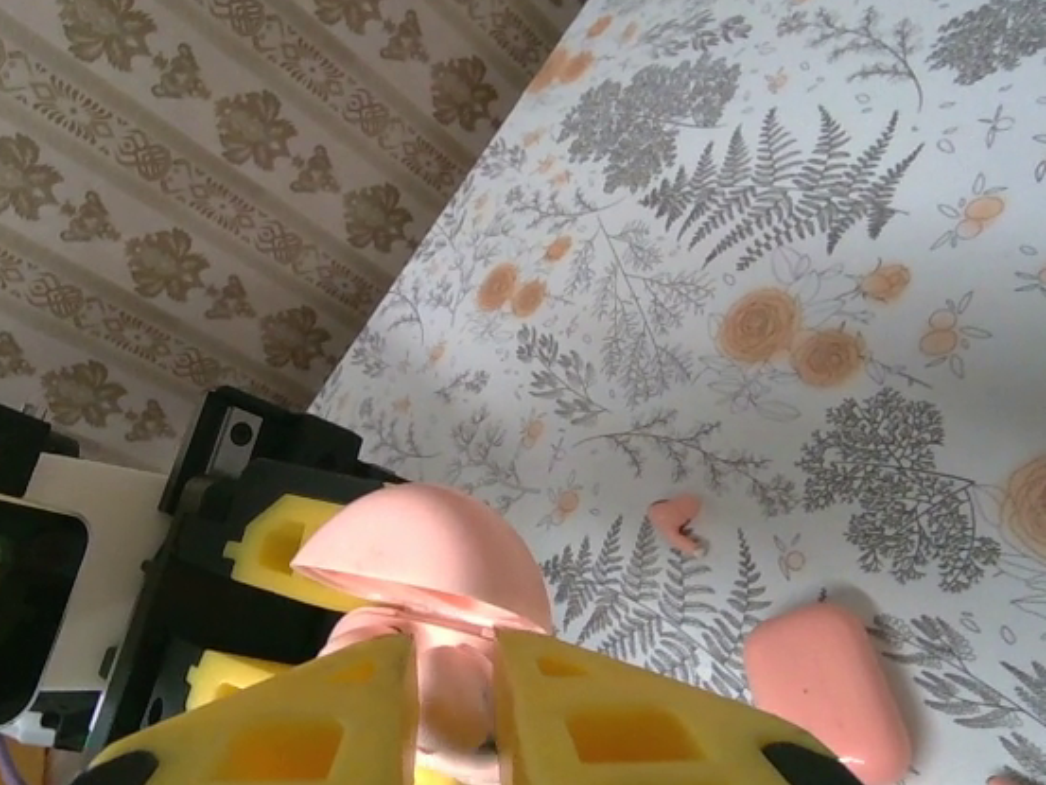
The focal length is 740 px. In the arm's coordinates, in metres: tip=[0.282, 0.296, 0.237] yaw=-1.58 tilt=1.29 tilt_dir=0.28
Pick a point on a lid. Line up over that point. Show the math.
Lid: at (426, 549)
Going straight down, the gripper lands at: (486, 676)
Error right in the picture: about -0.001 m
Error up in the picture: about 0.015 m
Picture right, in the arm's axes = (cos(yaw), sin(yaw)) = (cos(-1.58), sin(-1.58)) = (-0.009, -1.000)
Picture up, in the arm's axes = (-sin(yaw), cos(yaw)) = (1.000, -0.009)
Move = error right * picture right + error up * picture up = -0.001 * (-0.009, -1.000) + 0.015 * (1.000, -0.009) = (0.015, 0.001) m
New position = tip + move = (0.282, 0.296) + (0.015, 0.001) = (0.297, 0.297) m
Length of the move = sqrt(0.015^2 + 0.001^2) = 0.015 m
Lined up before the move (within 0.02 m)? 0.015 < 0.02, so yes
